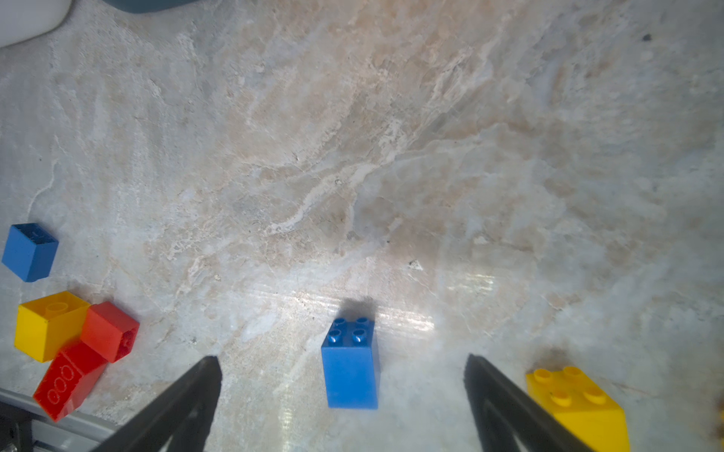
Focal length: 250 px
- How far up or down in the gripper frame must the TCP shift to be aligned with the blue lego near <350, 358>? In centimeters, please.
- Down by 5.0 cm
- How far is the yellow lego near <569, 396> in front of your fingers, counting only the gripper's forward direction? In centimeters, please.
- Around 2.2 cm
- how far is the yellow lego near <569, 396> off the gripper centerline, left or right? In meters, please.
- Right by 0.126 m
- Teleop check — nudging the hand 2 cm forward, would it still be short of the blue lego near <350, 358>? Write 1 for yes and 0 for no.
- 1
